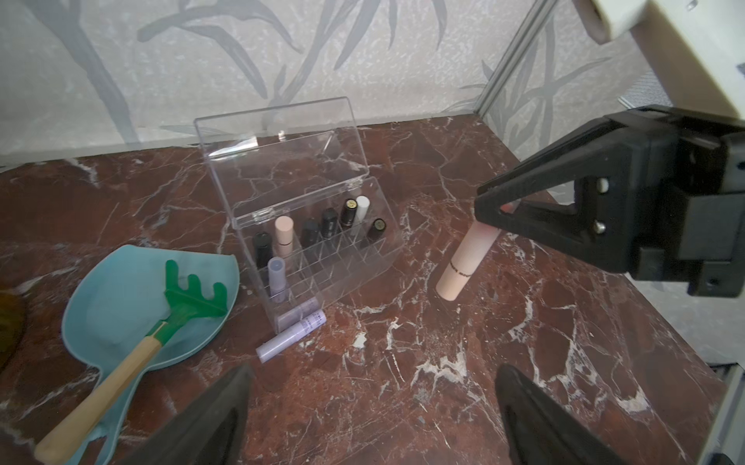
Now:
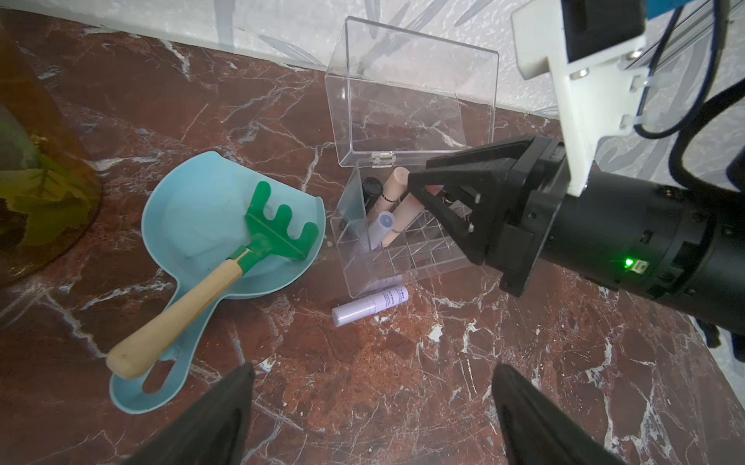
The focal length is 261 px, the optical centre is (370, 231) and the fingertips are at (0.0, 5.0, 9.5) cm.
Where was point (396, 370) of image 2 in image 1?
[325, 384]
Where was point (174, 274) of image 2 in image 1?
[97, 364]
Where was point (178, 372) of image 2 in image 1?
[107, 446]
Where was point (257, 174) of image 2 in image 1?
[171, 252]
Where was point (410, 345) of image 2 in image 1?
[336, 358]
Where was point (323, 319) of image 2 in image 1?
[250, 360]
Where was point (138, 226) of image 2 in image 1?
[61, 332]
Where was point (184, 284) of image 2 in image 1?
[106, 370]
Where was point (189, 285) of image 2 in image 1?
[110, 370]
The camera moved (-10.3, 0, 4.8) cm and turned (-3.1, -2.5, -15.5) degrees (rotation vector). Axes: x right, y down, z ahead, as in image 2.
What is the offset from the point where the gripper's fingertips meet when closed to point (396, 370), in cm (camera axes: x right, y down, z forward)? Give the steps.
In image 1: (325, 384)
Lens distortion: small
Without the rotation = (325, 384) rotated by (3.1, 2.5, 15.5) degrees = (302, 349)
Disparity in x = 302 − 396 = -94 px
Pixels from centre = 302 − 370 = -68 px
Depth = (focal length × move right − pixels from centre × move ahead) / disparity = (261 × (-10.3) − (-68) × 4.8) / (-94) = (-2688.3 − (-326.4)) / (-94) = -2361.9 / (-94) = 25.1 cm
Right of the camera ≈ 2.5 cm
Down from the camera ≈ 12.6 cm
From the fingertips = (right, down, depth) − fingertips = (2.5, 12.6, 25.1) − (0.0, 5.0, 9.5) = (2.5, 7.6, 15.6) cm
Would the fingertips close on that exact spot? no
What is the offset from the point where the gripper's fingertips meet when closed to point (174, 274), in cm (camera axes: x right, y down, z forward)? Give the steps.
In image 1: (97, 364)
Lens distortion: small
Without the rotation = (97, 364) rotated by (3.1, 2.5, 15.5) degrees = (102, 271)
Disparity in x = 102 − 174 = -72 px
Pixels from centre = 102 − 370 = -268 px
Depth = (focal length × move right − pixels from centre × move ahead) / disparity = (261 × (-10.3) − (-268) × 4.8) / (-72) = (-2688.3 − (-1286.4)) / (-72) = -1401.9 / (-72) = 19.5 cm
Right of the camera ≈ -14.7 cm
Down from the camera ≈ 3.0 cm
From the fingertips = (right, down, depth) − fingertips = (-14.7, 3.0, 19.5) − (0.0, 5.0, 9.5) = (-14.7, -2.0, 10.0) cm
Would the fingertips close on that exact spot? no
